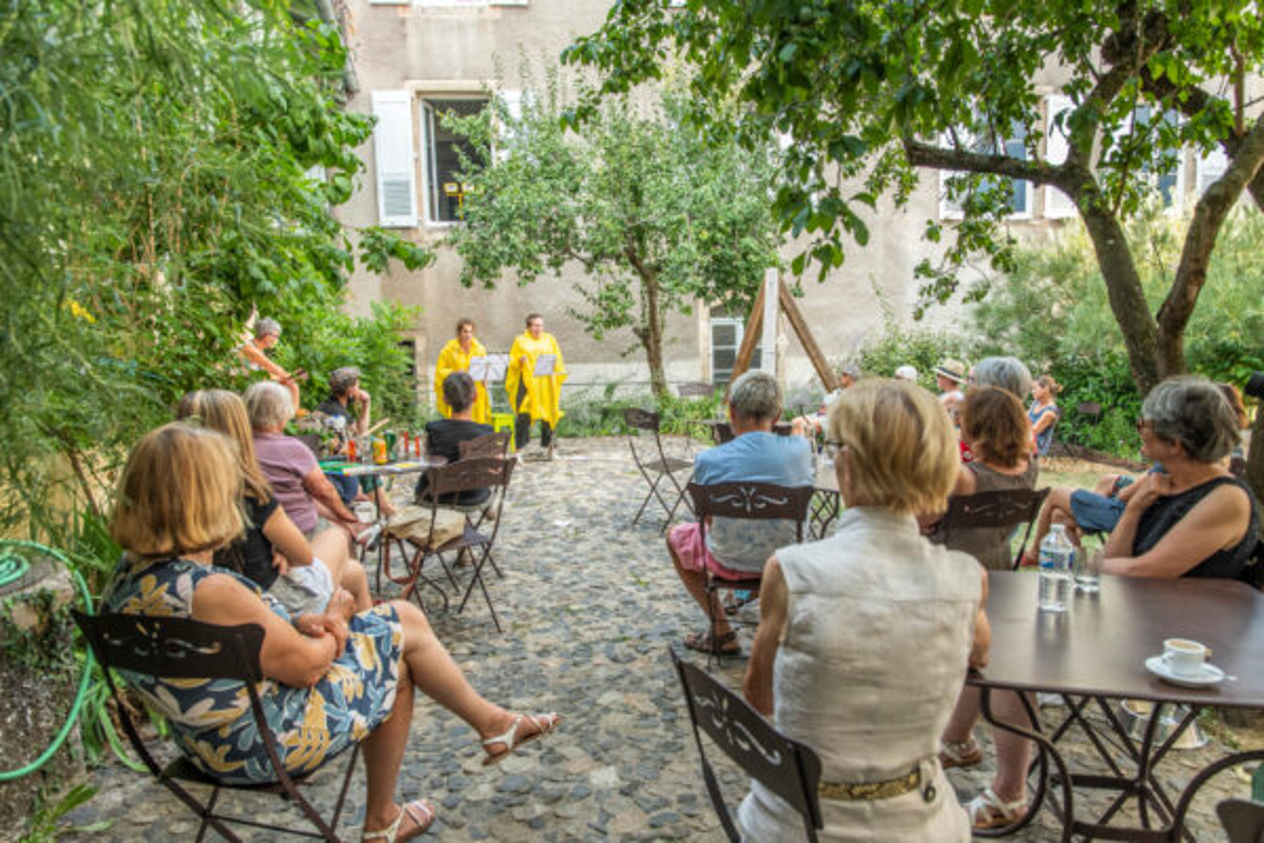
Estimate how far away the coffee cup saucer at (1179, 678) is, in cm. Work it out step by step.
Edges: (1144, 667), (1226, 679)
Physical span ≈ 19.2 cm
Span in the image = sqrt((1226 - 1144)^2 + (679 - 667)^2) = 83 px
Focal length ≈ 860 px
Distance from the camera = focal length * physical span / span in the image = 860 * 19.2 / 83 = 198.9 cm
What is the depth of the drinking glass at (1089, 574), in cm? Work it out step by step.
Edges: (1091, 550), (1086, 594)
Physical span ≈ 14.3 cm
Span in the image = sqrt((1091 - 1086)^2 + (594 - 550)^2) = 44 px
Distance from the camera = focal length * physical span / span in the image = 860 * 14.3 / 44 = 279.5 cm
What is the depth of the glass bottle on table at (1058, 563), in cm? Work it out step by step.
Edges: (1058, 524), (1052, 612)
Physical span ≈ 27.1 cm
Span in the image = sqrt((1058 - 1052)^2 + (612 - 524)^2) = 88 px
Distance from the camera = focal length * physical span / span in the image = 860 * 27.1 / 88 = 264.8 cm
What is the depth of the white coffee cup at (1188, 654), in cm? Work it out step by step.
Edges: (1162, 655), (1209, 655)
Physical span ≈ 11.2 cm
Span in the image = 1209 - 1162 = 47 px
Distance from the camera = focal length * physical span / span in the image = 860 * 11.2 / 47 = 204.9 cm
